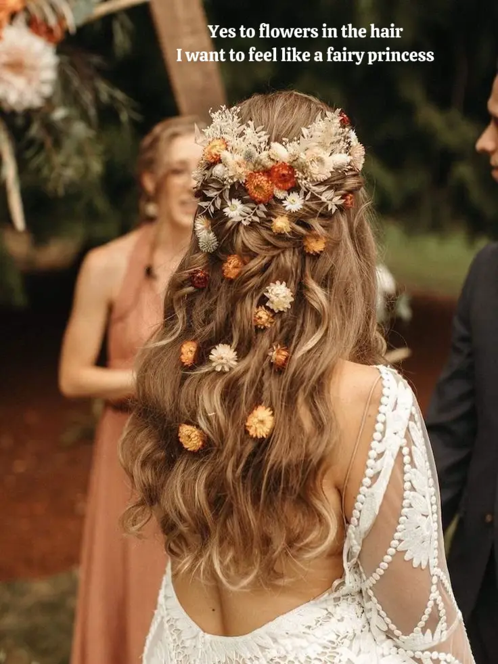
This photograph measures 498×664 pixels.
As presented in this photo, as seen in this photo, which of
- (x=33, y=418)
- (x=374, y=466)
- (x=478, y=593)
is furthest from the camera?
(x=33, y=418)

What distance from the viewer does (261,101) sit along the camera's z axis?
157cm

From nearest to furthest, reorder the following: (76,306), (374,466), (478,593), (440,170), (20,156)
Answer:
(374,466)
(478,593)
(76,306)
(20,156)
(440,170)

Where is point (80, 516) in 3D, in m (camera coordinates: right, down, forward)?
(-1.33, 1.46, 6.26)

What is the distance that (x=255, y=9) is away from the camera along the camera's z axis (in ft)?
17.7

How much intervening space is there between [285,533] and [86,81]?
252 centimetres

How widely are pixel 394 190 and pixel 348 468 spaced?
428 centimetres

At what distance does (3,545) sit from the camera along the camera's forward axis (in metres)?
5.70

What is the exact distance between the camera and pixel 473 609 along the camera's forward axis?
2330mm

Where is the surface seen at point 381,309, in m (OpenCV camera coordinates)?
(0.53, -0.09, 3.15)

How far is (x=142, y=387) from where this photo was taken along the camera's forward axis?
5.75 feet

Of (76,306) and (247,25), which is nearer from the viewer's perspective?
(76,306)

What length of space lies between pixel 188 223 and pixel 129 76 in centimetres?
300

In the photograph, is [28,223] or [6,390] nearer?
[28,223]

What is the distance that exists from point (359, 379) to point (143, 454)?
529 millimetres

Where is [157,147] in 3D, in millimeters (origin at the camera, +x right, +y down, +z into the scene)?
(-367, -739, 3168)

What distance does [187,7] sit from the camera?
9.68 ft

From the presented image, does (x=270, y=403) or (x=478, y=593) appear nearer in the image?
(x=270, y=403)

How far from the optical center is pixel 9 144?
3.07m

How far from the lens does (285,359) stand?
150 centimetres

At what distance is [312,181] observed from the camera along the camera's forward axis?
1.52 m

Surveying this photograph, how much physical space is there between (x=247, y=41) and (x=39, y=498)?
3887 millimetres

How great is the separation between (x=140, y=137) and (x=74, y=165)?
6.96ft
